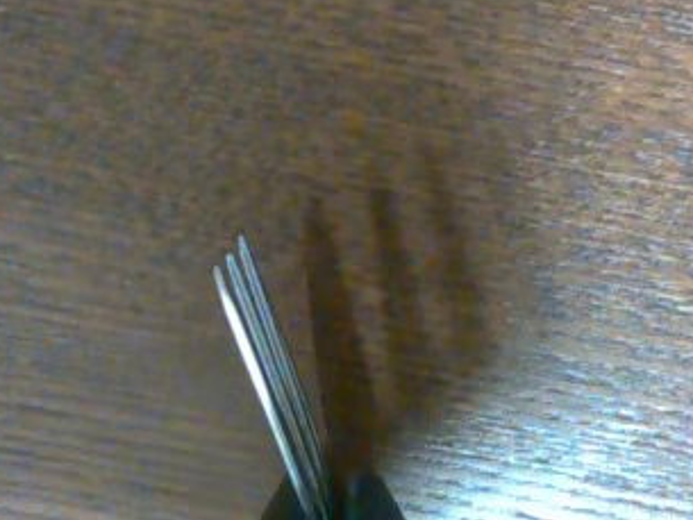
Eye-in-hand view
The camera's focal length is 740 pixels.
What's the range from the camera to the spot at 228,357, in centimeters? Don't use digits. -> ten centimetres
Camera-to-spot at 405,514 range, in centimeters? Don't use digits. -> ten centimetres
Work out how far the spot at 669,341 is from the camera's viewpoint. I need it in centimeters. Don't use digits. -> ten centimetres
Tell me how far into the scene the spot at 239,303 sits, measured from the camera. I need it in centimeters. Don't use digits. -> ten centimetres
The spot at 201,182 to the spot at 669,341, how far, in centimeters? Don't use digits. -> six centimetres
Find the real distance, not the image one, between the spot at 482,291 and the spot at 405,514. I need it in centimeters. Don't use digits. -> three centimetres
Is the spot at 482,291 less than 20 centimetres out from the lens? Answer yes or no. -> yes
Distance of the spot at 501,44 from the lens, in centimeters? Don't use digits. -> nine centimetres
